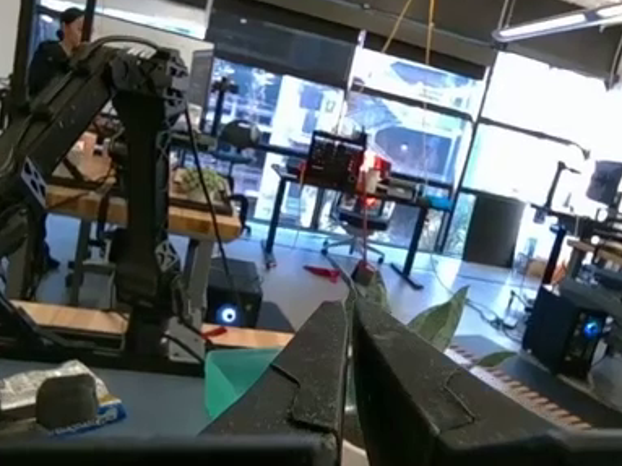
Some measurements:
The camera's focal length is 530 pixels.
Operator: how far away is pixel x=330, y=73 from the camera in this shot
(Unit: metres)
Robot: 4.72
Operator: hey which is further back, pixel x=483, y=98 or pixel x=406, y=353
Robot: pixel x=483, y=98
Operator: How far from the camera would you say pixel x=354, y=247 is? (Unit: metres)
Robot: 4.71
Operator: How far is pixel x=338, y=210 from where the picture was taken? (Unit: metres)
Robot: 4.55
